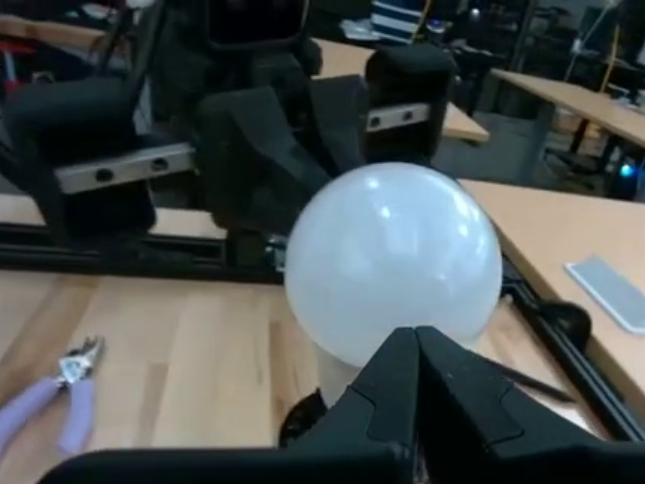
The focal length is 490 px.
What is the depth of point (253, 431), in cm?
40.0
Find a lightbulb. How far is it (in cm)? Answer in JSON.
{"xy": [394, 255], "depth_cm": 12.3}
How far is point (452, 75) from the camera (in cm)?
24.3
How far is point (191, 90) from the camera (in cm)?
20.2
